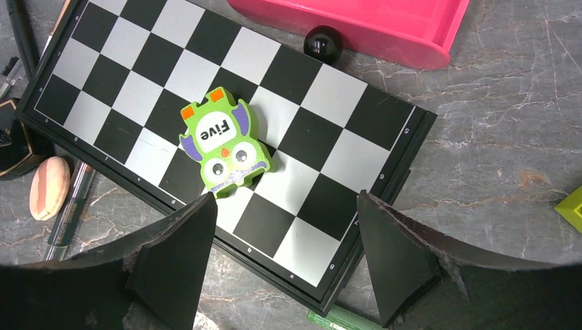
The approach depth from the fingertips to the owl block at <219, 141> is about 6.1cm.
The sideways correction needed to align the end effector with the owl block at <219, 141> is 4.7cm left.
